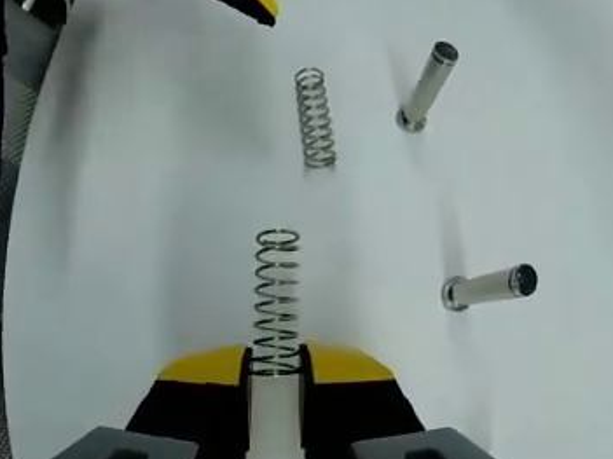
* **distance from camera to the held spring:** 16.6 cm
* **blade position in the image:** Not visible
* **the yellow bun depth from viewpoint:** No yellow bun in view
